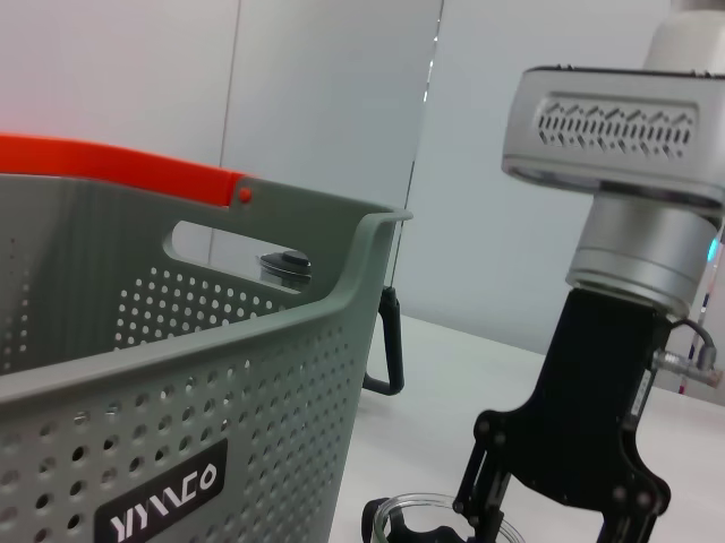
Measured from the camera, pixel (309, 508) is 33.0 centimeters away.
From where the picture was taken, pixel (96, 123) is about 48.0 centimeters away.
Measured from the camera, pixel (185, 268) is 44.5 centimeters away.
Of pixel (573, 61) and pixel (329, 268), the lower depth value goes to pixel (329, 268).
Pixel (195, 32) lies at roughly 54.3 centimeters from the camera.
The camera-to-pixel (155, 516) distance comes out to 22.0 centimeters.
